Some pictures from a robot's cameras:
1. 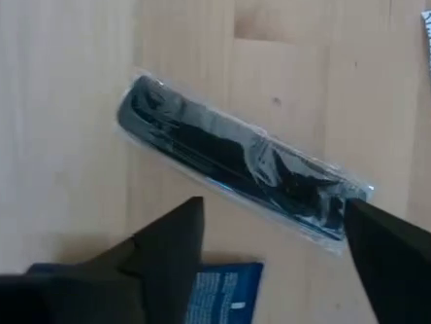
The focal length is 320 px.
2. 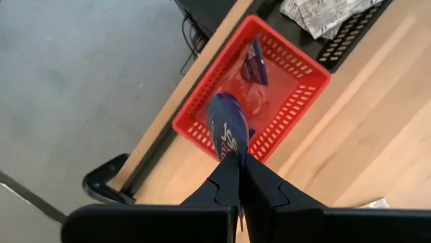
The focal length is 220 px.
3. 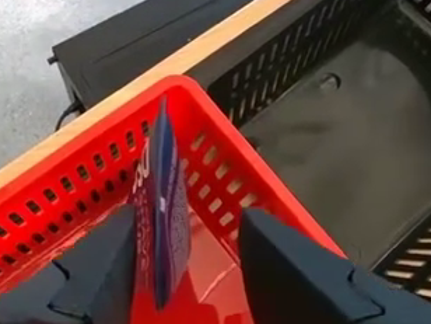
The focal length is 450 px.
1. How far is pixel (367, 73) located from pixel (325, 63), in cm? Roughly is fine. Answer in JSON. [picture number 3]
{"result_cm": 2}
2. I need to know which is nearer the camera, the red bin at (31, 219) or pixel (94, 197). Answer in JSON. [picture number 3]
{"result": "red bin at (31, 219)"}
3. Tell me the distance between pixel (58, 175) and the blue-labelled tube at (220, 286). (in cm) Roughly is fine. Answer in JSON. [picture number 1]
{"result_cm": 9}
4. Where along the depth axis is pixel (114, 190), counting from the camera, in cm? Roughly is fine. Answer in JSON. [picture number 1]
{"result_cm": 16}
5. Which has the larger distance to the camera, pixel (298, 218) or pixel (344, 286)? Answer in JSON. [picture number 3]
{"result": "pixel (298, 218)"}
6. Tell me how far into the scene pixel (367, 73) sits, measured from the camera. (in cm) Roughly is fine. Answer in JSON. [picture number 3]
{"result_cm": 23}
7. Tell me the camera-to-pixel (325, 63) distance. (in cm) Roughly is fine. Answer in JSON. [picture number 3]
{"result_cm": 23}
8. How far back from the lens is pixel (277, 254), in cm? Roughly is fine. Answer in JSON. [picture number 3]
{"result_cm": 9}
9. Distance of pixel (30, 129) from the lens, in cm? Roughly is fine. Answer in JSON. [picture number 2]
{"result_cm": 120}
